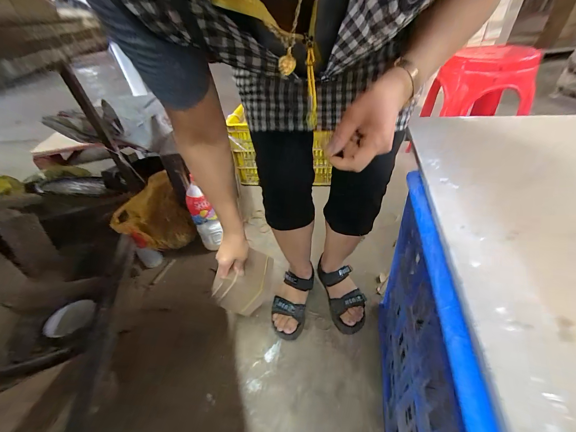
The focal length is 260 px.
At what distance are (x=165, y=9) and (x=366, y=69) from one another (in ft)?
0.96

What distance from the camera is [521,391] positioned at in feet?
0.63

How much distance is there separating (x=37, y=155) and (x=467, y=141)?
2.20 metres

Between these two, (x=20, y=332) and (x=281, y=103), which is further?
(x=20, y=332)

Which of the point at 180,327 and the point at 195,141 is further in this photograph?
the point at 180,327

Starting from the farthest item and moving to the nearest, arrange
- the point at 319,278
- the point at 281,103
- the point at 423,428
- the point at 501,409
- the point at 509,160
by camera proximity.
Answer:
the point at 319,278 → the point at 509,160 → the point at 281,103 → the point at 423,428 → the point at 501,409

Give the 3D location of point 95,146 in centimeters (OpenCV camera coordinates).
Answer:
(-129.9, -46.9, 172.9)

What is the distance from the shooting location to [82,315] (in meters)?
0.72

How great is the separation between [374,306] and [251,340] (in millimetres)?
352

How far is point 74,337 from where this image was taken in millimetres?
601

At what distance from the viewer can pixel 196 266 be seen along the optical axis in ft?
2.93

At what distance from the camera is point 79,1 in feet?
1.94

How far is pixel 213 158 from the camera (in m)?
0.42

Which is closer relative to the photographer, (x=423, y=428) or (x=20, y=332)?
(x=423, y=428)

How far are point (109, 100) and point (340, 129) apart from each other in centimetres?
90.5

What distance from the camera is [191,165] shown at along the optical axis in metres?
0.42

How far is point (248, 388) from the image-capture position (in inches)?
23.22

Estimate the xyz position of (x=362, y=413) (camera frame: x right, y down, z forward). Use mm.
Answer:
(156, 412, 534)

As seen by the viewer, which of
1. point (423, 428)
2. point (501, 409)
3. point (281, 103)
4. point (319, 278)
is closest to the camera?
point (501, 409)

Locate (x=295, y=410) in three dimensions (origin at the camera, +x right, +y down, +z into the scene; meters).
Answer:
(0.015, 0.425, 0.558)

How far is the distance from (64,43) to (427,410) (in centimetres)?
63.3

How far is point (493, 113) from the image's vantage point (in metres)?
1.11

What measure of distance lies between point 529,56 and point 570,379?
1.10 meters
